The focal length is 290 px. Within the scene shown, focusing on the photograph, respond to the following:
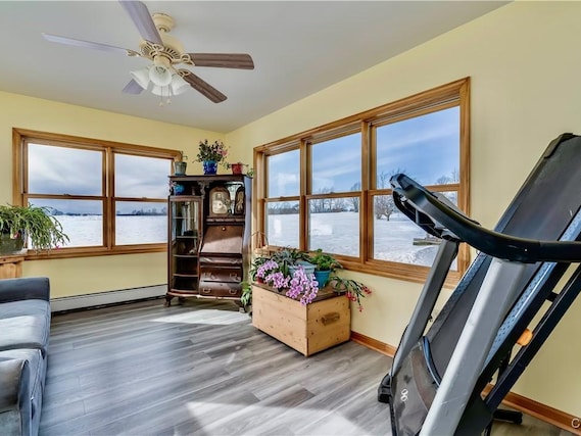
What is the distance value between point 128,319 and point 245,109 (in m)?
2.99

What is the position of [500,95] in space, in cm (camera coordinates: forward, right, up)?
(197, 143, 83)

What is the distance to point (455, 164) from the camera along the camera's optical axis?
2282mm

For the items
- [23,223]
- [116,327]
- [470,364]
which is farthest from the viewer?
[116,327]

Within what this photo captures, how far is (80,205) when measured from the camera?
3777 millimetres

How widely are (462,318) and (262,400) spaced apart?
1.35m

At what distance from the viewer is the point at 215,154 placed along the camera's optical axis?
4.04m

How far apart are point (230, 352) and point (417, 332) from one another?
1626 millimetres

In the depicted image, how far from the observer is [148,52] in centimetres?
187

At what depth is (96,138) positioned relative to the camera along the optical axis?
377cm

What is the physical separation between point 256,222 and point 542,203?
10.9 ft

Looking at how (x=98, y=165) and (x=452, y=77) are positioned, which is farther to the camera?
(x=98, y=165)

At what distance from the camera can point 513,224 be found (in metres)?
1.64

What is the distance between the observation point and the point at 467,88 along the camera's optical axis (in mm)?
2114

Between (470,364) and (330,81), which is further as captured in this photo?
(330,81)

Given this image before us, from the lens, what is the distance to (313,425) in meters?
1.71

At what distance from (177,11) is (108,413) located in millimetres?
2657

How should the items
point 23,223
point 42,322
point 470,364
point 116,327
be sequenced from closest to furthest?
1. point 470,364
2. point 42,322
3. point 23,223
4. point 116,327

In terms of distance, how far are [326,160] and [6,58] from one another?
315 centimetres

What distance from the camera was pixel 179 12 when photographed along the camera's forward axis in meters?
1.94

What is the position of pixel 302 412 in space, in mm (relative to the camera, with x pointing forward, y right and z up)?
(1822, 76, -1232)

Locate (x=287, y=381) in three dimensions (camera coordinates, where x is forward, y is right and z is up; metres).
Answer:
(2.15, -0.03, -1.23)
